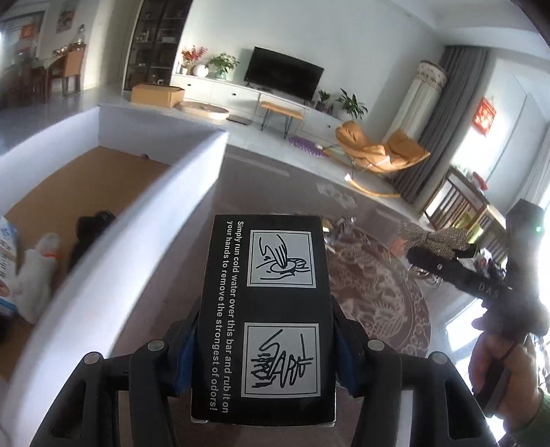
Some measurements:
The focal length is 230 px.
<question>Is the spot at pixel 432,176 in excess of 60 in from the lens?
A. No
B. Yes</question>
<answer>B.</answer>
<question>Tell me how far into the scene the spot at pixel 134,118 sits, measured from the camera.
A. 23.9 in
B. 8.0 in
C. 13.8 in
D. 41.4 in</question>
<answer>C.</answer>
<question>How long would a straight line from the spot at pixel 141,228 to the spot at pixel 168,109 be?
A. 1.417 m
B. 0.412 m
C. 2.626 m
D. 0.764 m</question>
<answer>C.</answer>
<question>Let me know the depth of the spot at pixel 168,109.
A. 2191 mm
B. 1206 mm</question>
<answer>A.</answer>
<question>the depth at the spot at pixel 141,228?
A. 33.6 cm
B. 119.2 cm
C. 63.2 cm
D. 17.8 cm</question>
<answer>D.</answer>
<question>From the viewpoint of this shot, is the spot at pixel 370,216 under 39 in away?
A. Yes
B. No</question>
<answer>A.</answer>
